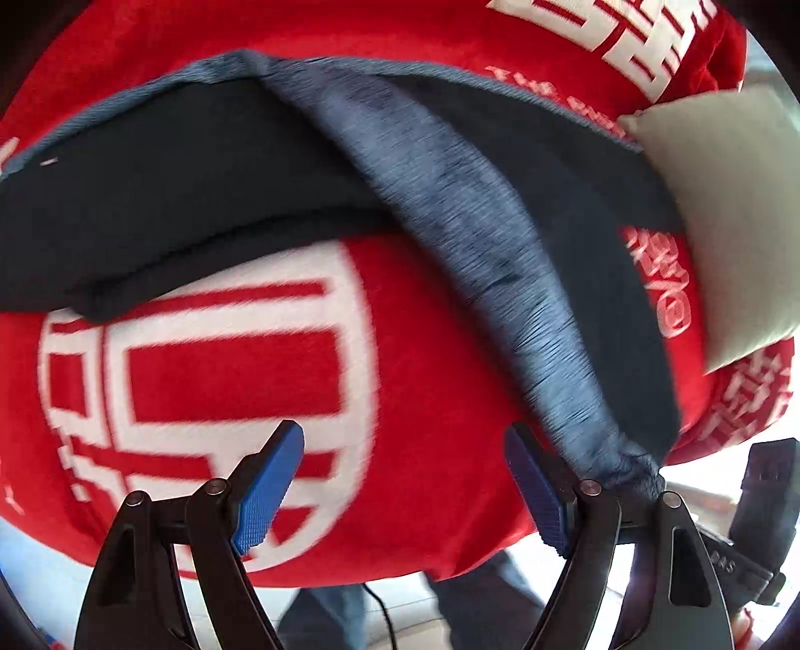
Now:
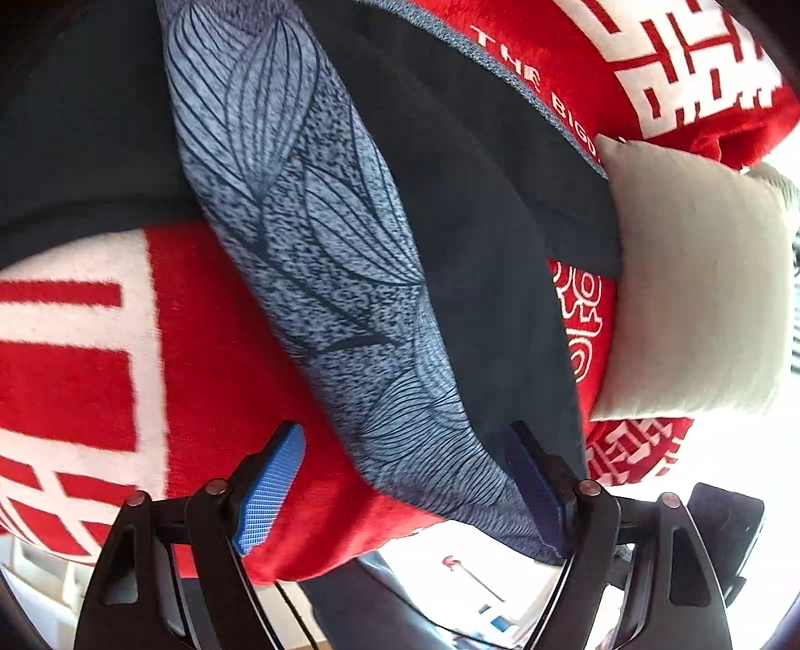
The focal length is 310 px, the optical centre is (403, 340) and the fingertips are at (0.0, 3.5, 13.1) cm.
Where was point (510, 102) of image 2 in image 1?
[545, 118]
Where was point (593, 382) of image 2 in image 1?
[698, 330]
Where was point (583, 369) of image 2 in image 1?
[686, 318]
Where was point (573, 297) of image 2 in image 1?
[654, 253]
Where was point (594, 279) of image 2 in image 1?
[666, 236]
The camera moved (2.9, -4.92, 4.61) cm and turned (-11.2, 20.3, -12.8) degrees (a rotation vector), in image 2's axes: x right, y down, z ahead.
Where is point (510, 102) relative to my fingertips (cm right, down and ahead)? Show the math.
Same point in image 1: (545, 118)
Lens distortion: too large to triangulate
Estimated depth ≈ 14.9 cm
Right of the camera ≈ 7.0 cm
Down from the camera ≈ -15.6 cm
From the fingertips = (right, down, depth) - fingertips = (7.0, -15.6, 14.9) - (0.0, 3.5, 13.1) = (7.0, -19.1, 1.8) cm
Would closing now pinch that exact spot? no
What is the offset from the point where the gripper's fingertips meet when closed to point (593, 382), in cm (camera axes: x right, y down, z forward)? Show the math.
Same point in image 1: (698, 330)
Lens distortion: too large to triangulate
Estimated depth ≈ 29.5 cm
Right of the camera ≈ 21.1 cm
Down from the camera ≈ 4.6 cm
From the fingertips = (right, down, depth) - fingertips = (21.1, 4.6, 29.5) - (0.0, 3.5, 13.1) = (21.1, 1.1, 16.4) cm
Would closing now pinch that exact spot? no
